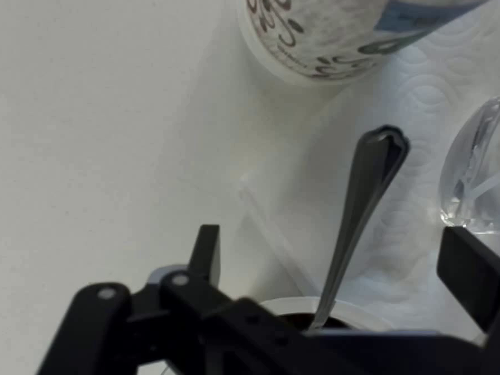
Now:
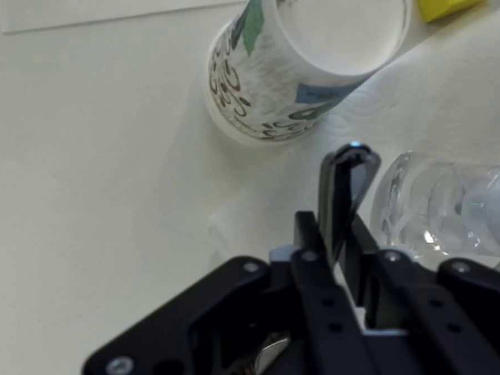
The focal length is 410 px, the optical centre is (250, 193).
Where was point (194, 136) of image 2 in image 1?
[224, 70]
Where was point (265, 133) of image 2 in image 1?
[318, 69]
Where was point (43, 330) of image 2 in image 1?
[49, 295]
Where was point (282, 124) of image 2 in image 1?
[345, 59]
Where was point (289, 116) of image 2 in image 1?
[359, 49]
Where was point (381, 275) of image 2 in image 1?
on the gripper
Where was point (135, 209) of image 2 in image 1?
[151, 161]
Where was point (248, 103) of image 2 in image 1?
[301, 27]
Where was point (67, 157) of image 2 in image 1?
[66, 95]
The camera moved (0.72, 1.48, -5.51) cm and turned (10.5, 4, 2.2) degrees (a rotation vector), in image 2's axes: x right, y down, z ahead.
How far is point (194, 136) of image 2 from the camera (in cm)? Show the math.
Match in image 1: (224, 70)
Lens distortion: small
Without the rotation = (224, 70) rotated by (-10.5, -4, -2.2) degrees = (193, 149)
Disparity in y = 149 - 136 = 13 px
Pixels from centre = 149 - 193 = -44 px
Depth = (focal length · move down - pixels from centre · move ahead) / disparity = (410 · 1.48 - (-44) · (-5.51)) / 13 = (606.8 - 242.44) / 13 = 364.36 / 13 = 28.0 cm
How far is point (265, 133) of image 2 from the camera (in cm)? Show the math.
Match in image 1: (318, 69)
Lens distortion: small
Without the rotation = (318, 69) rotated by (-10.5, -4, -2.2) degrees = (284, 146)
Disparity in x = 284 - 265 = 19 px
Pixels from centre = 284 - 250 = 34 px
Depth = (focal length · move right - pixels from centre · move ahead) / disparity = (410 · 0.72 - 34 · (-5.51)) / 19 = (295.2 - (-187.34)) / 19 = 482.54 / 19 = 25.4 cm
